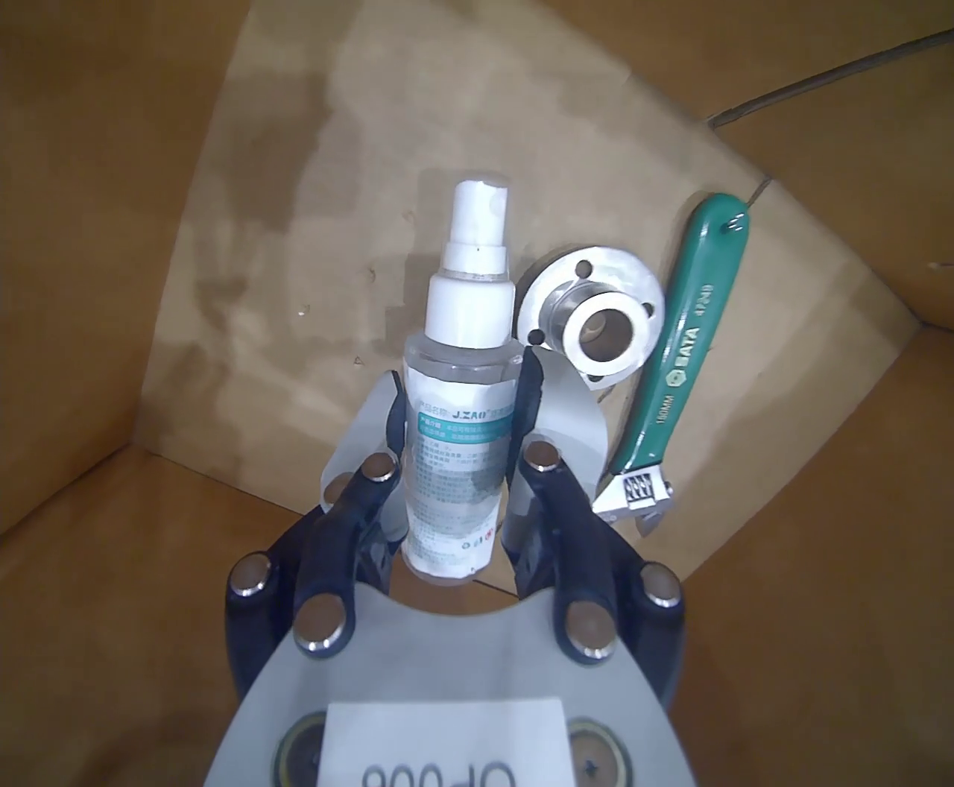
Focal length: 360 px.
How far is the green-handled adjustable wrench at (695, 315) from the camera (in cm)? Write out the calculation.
Actual span ≈ 13.3 cm
Edge pixels: (628, 516), (735, 198)
Span in pixels = √((735 − 628)² + (516 − 198)²) = 336 px
Distance = focal length × actual span / span in pixels = 360 × 13.3 / 336 = 14.2 cm
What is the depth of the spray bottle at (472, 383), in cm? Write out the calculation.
Actual span ≈ 3.3 cm
Edge pixels: (405, 374), (515, 390)
Span in pixels = √((515 − 405)² + (390 − 374)²) = 111 px
Distance = focal length × actual span / span in pixels = 360 × 3.3 / 111 = 10.7 cm
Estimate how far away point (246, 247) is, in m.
0.130
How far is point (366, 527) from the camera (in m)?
0.076
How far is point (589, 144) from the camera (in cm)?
11.9
